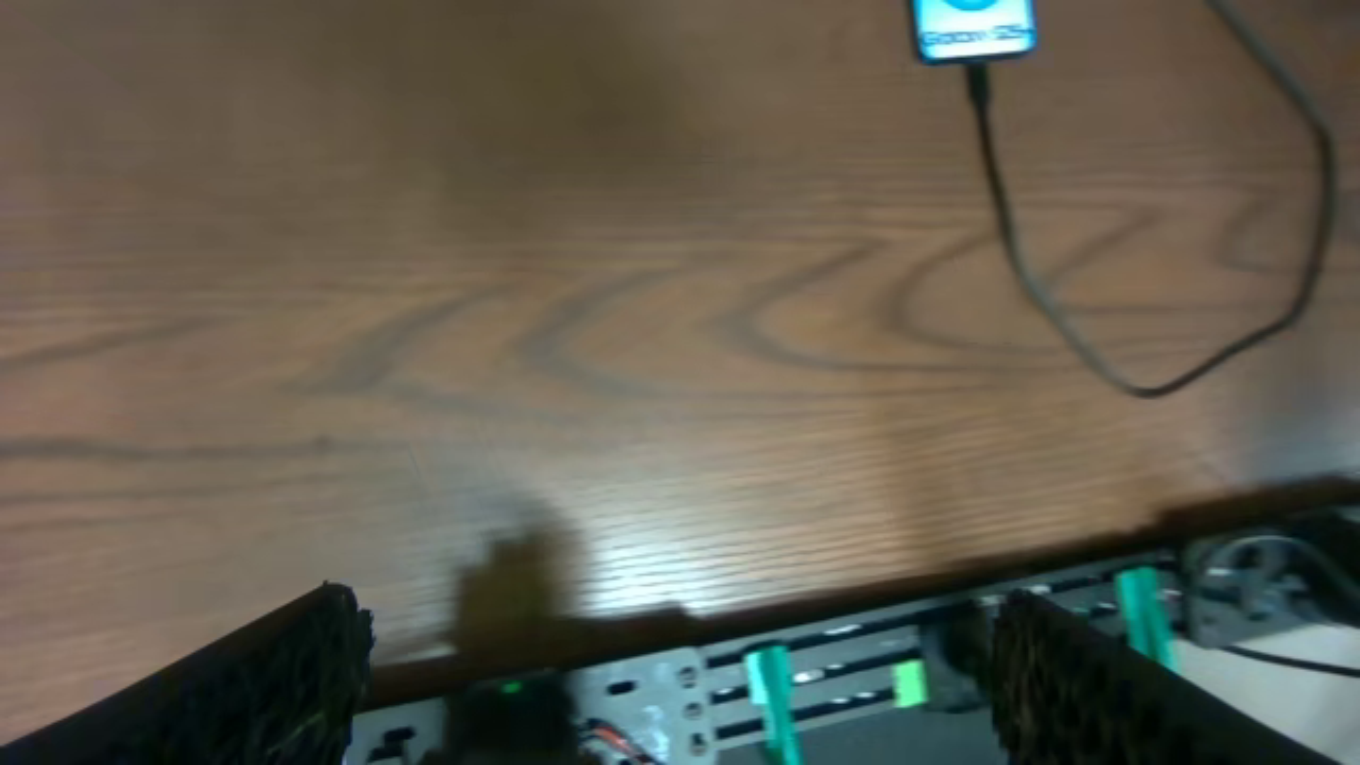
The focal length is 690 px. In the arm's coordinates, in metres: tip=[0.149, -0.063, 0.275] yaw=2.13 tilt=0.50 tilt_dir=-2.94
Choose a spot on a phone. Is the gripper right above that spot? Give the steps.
Phone: pixel (980, 35)
Going straight down, the gripper lands at: (584, 448)
Gap right in the picture ≈ 0.227 m
Gap up in the picture ≈ 0.244 m
Picture right, in the arm's axes = (cos(yaw), sin(yaw)) = (cos(2.13), sin(2.13)) = (-0.531, 0.848)
Picture up, in the arm's axes = (-sin(yaw), cos(yaw)) = (-0.848, -0.531)
Move = gap right × picture right + gap up × picture up = 0.227 × (-0.531, 0.848) + 0.244 × (-0.848, -0.531) = (-0.327, 0.063) m
New position = tip + move = (0.149, -0.063) + (-0.327, 0.063) = (-0.178, 0.000) m
Length of the move = √((-0.327)² + 0.063²) = 0.333 m
Lined up (within 0.02 m)? 0.333 ≥ 0.02, so no
